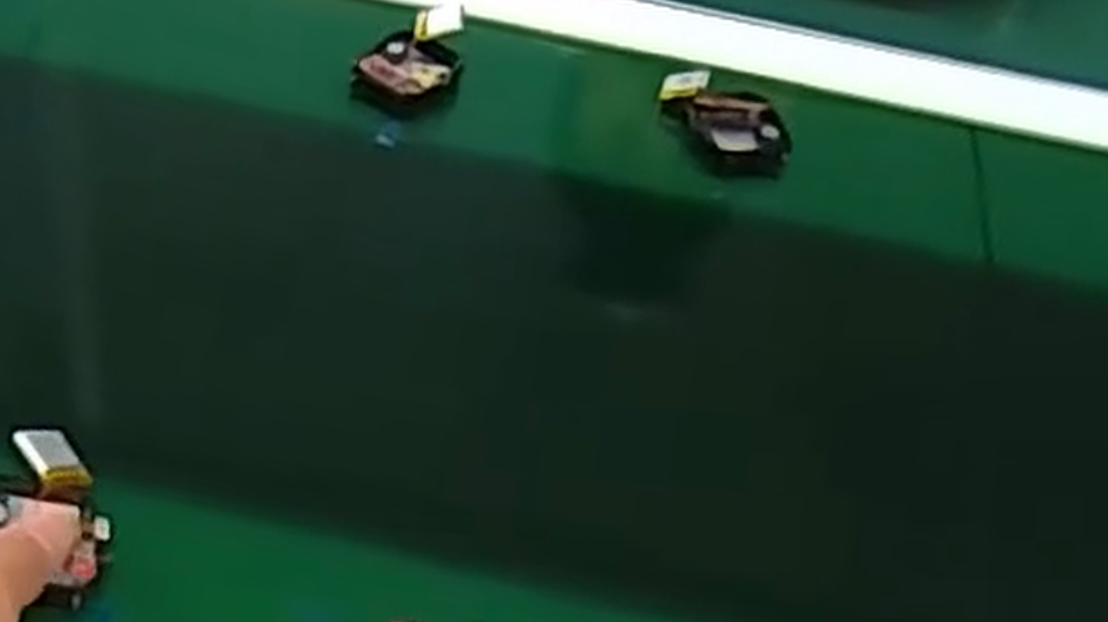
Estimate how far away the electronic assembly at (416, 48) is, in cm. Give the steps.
Edges: (363, 85), (462, 7)
Actual span ~ 5.5 cm
Apparent span = sqrt((462 - 363)**2 + (85 - 7)**2) = 126 px
Focal length ~ 1430 px
Distance = focal length * actual span / apparent span = 1430 * 5.5 / 126 = 62.4 cm
